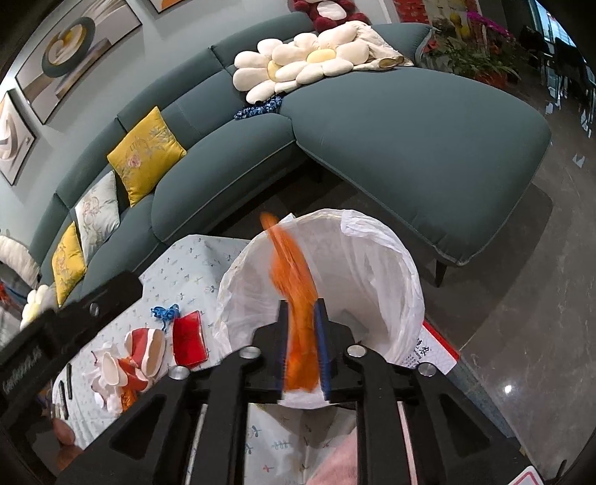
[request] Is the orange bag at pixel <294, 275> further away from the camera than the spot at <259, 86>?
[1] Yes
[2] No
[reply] [2] No
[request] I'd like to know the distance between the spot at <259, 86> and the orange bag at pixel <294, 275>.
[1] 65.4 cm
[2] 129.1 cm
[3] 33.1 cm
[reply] [2] 129.1 cm
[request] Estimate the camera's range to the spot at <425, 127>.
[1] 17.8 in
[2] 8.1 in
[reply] [1] 17.8 in
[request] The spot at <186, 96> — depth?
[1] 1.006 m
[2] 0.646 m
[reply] [1] 1.006 m
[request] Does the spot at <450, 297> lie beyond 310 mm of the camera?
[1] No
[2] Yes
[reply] [2] Yes
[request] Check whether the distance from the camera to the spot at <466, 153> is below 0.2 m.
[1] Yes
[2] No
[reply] [2] No
